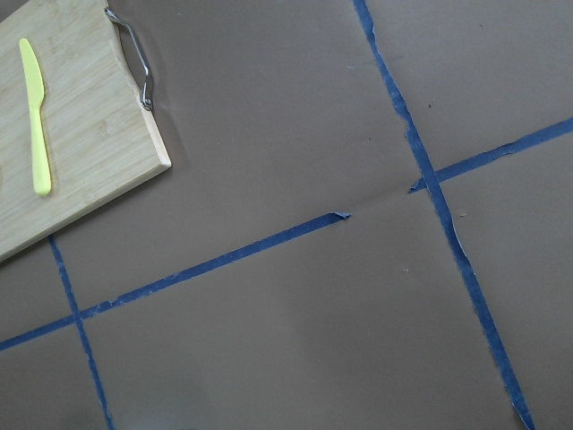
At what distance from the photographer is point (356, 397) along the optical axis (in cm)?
36.6

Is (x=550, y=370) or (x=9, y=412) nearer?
(x=550, y=370)

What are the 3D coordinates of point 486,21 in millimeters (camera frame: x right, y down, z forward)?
(161, -156, 334)

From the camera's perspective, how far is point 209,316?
0.409 metres

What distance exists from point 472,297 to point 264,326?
0.185 meters

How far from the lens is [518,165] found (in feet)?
1.074

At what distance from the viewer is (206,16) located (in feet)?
1.336

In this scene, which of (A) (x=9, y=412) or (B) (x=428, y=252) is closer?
(B) (x=428, y=252)

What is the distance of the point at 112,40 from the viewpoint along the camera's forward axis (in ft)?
1.391

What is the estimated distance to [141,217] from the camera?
16.96 inches

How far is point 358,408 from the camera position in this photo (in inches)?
14.41

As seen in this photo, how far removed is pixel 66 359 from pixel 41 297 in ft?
0.249

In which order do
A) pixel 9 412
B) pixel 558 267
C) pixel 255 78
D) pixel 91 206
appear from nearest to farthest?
pixel 558 267 < pixel 255 78 < pixel 91 206 < pixel 9 412

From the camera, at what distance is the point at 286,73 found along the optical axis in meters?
0.384

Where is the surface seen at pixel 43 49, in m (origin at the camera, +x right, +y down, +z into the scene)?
(-0.265, -0.178, 0.448)

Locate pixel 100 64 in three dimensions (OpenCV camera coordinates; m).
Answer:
(-0.192, -0.153, 0.426)

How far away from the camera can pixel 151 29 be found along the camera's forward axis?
1.398ft

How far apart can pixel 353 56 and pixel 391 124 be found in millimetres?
70

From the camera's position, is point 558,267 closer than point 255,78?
Yes

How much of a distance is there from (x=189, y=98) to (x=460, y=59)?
0.825ft

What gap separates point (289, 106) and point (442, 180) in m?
0.151

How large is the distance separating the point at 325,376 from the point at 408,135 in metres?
0.226

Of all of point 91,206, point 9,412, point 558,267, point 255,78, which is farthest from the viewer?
point 9,412
